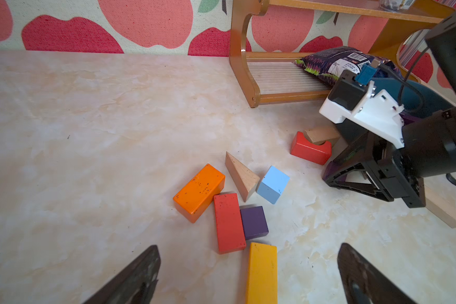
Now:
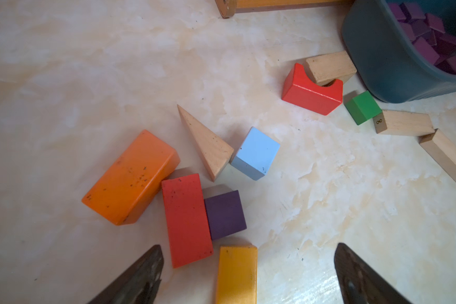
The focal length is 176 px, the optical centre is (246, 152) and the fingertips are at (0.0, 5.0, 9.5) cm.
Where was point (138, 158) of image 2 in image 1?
[204, 178]
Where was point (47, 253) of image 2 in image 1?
[140, 236]
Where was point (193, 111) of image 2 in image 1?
[235, 156]
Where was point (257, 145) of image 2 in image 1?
[275, 176]
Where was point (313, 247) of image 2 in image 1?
[321, 258]
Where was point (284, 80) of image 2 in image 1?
[291, 142]
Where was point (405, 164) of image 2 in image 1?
[393, 204]
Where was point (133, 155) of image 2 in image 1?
[201, 176]
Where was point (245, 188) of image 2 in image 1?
[266, 209]
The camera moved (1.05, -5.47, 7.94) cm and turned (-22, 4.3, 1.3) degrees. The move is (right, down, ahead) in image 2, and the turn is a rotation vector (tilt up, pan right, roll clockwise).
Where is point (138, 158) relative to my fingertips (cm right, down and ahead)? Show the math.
Match in image 1: (204, 178)
Lens distortion: small
Without the rotation = (204, 178) rotated by (22, -4.3, -1.3) degrees = (189, 110)
Disparity in x = 189 - 138 = 51 px
Pixels from centre = 189 - 246 = -57 px
Depth = (focal length × move right - pixels from centre × move ahead) / disparity = (176 × 1.05 - (-57) × 7.94) / 51 = (184.8 - (-452.58)) / 51 = 637.38 / 51 = 12.5 cm
Right of the camera = (x - centre x) × depth / focal length = (138 - 246) × 12.5 / 176 = -7.7 cm
Down from the camera = (y - centre y) × depth / focal length = (158 - 152) × 12.5 / 176 = 0.4 cm
From the fingertips = (right, down, depth) - fingertips = (-7.7, 0.4, 12.5) - (0.0, 5.0, 9.5) = (-7.7, -4.6, 3.0) cm
Between the fingers? no
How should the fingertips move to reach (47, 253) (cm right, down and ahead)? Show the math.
Match in image 1: (140, 236)
Lens distortion: small
Without the rotation = (140, 236) rotated by (22, -4.3, -1.3) degrees = (134, 167)
Disparity in x = 134 - 47 = 87 px
Pixels from centre = 134 - 246 = -112 px
Depth = (focal length × move right - pixels from centre × move ahead) / disparity = (176 × 1.05 - (-112) × 7.94) / 87 = (184.8 - (-889.28)) / 87 = 1074.08 / 87 = 12.3 cm
Right of the camera ≈ -14.0 cm
Down from the camera ≈ 6.7 cm
From the fingertips = (right, down, depth) - fingertips = (-14.0, 6.7, 12.3) - (0.0, 5.0, 9.5) = (-14.0, 1.7, 2.8) cm
Between the fingers? no
